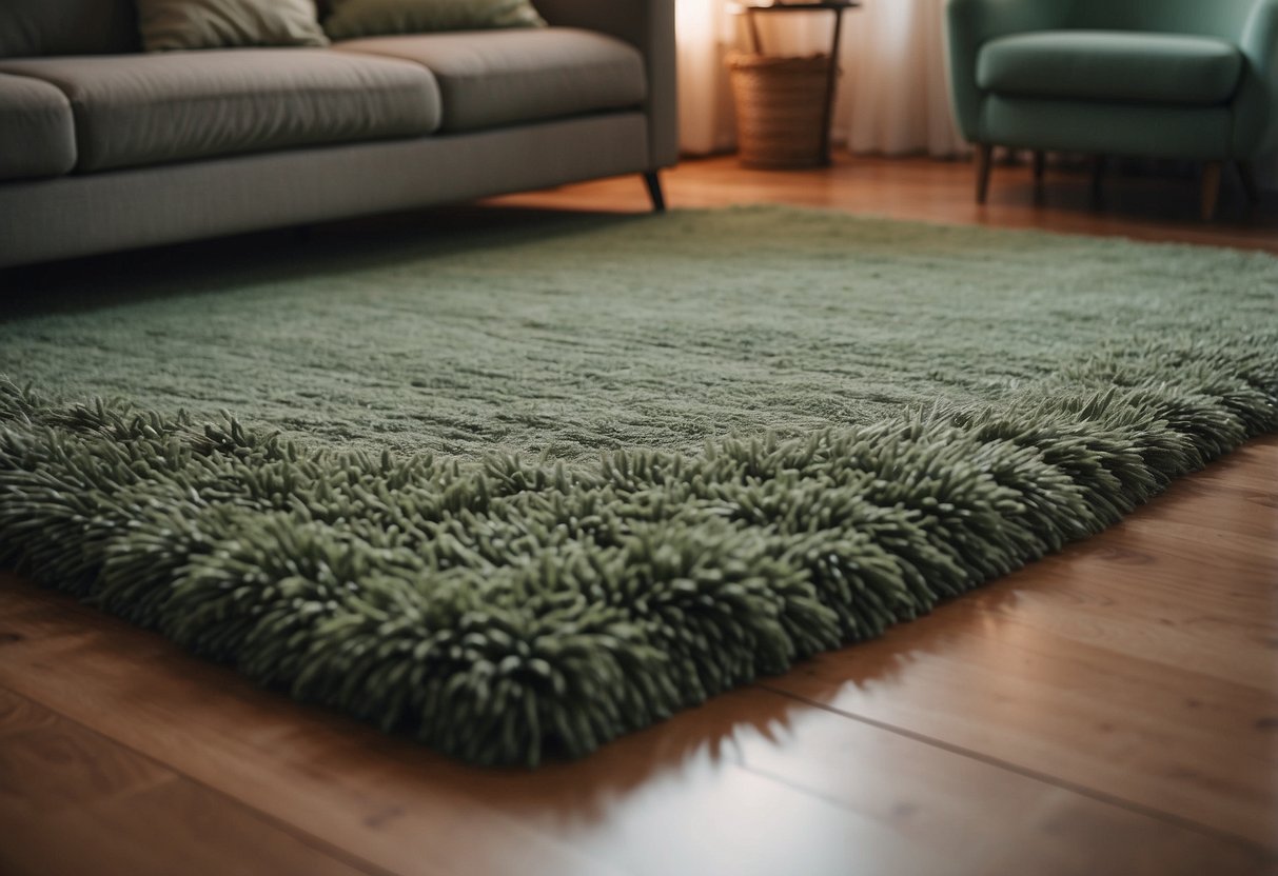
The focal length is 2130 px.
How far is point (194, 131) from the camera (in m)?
4.454
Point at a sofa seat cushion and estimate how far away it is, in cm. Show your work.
Location: (517, 73)
Edge pixels: (334, 45), (643, 81)
Size in the image = sqrt((643 - 334)^2 + (81 - 45)^2) = 311 px
Physical size ≈ 72.9 cm
Depth = focal length * physical size / size in the image = 2130 * 72.9 / 311 = 499.3 cm
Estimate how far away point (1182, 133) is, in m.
5.090
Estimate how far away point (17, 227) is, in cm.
428.6
